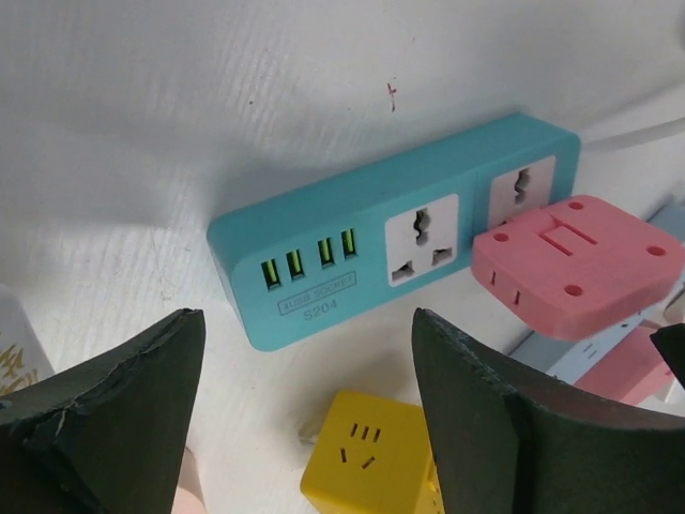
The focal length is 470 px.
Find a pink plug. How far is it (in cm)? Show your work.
Position in the image: (577, 265)
Edges: (502, 301), (653, 225)
Apparent span = √((653 - 502)² + (301 - 225)²) = 169 px
Actual span ≈ 6.8 cm
Distance = focal length · actual span / apparent span = 470 · 6.8 / 169 = 18.9 cm
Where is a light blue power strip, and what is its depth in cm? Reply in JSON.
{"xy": [564, 359], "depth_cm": 29.9}
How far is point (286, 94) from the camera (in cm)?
17.0
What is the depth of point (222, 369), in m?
0.223
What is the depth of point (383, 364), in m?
0.270
